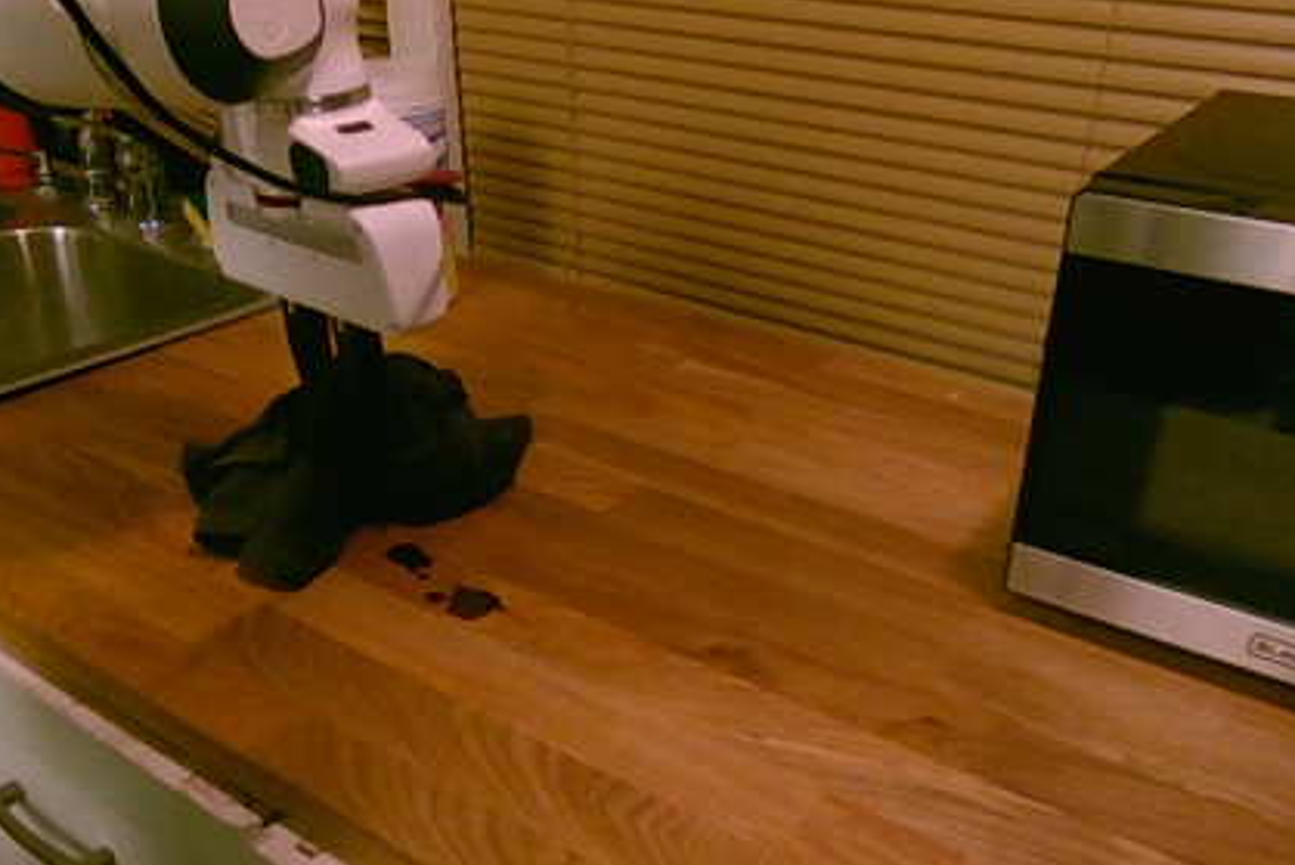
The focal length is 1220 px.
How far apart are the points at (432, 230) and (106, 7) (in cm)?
18.6
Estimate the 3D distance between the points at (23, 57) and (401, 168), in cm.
18.1
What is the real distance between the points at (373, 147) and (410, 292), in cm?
7.7
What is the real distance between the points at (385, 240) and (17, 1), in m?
0.194
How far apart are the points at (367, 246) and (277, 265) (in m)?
0.114
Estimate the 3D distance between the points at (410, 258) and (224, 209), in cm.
17.4
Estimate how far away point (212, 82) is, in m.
0.564
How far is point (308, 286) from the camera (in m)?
0.717
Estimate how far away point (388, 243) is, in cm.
64.5
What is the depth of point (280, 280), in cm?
73.8
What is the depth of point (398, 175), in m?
0.646
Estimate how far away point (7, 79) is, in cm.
58.9
